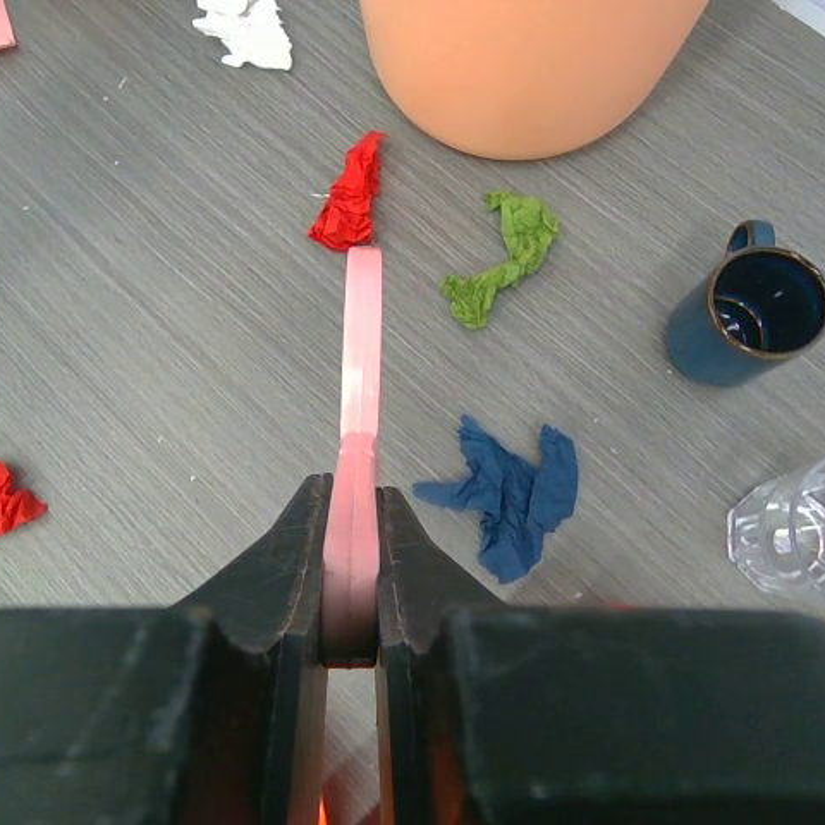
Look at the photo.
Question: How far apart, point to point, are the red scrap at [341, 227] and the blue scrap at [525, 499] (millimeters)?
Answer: 210 millimeters

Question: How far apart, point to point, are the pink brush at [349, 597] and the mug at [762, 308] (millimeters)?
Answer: 388 millimeters

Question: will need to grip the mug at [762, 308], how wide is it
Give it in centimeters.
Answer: 8.5 centimeters

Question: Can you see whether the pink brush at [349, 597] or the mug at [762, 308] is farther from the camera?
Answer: the mug

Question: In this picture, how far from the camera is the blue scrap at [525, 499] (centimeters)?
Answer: 40.5 centimeters

